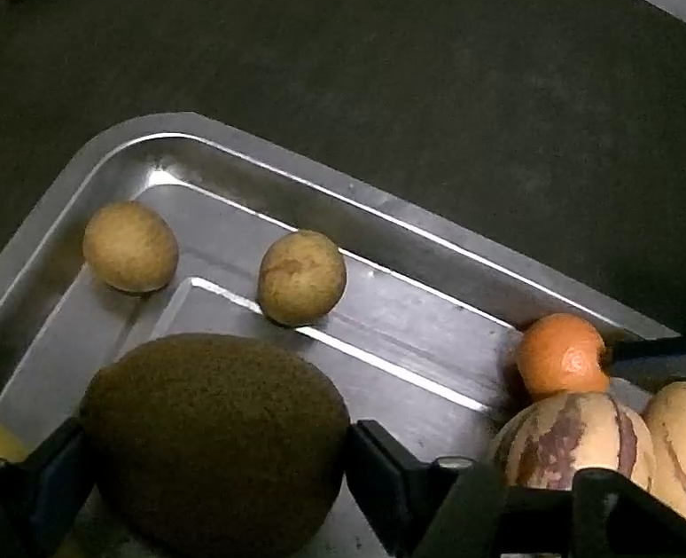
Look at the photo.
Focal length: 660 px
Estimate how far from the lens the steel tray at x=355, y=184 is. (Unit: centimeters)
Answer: Approx. 23.1 cm.
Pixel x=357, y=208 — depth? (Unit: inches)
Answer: Approx. 8.9 in.
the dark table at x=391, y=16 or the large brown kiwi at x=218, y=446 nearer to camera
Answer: The large brown kiwi.
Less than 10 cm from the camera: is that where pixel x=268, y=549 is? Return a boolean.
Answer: False
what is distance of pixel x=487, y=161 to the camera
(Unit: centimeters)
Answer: Approx. 27.3 cm.
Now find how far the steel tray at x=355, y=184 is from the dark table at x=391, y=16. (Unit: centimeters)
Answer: Approx. 12.4 cm.
